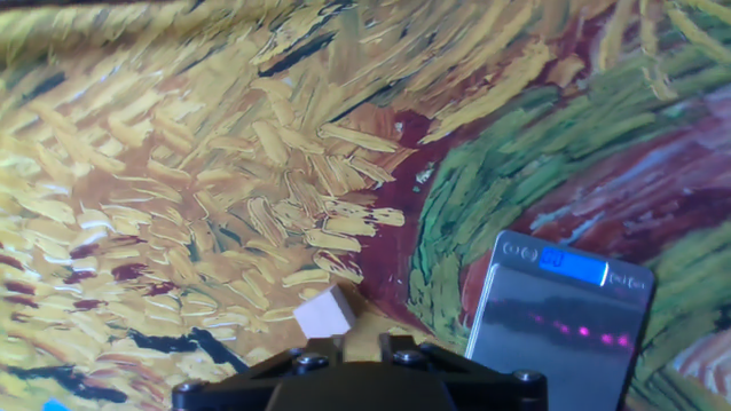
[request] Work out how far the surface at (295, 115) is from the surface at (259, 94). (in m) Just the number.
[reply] 0.031
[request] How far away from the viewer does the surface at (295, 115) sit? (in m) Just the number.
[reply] 0.378
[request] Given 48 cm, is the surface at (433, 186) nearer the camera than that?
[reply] Yes
